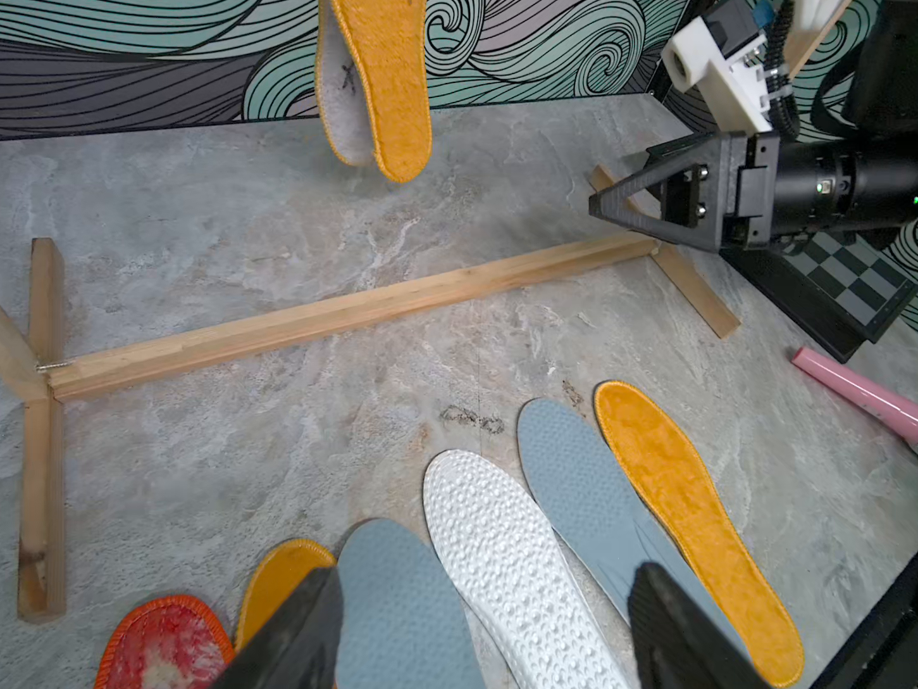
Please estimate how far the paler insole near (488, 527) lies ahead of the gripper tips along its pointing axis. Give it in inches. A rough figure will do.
6
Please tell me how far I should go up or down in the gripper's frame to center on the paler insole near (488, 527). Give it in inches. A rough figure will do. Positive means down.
7
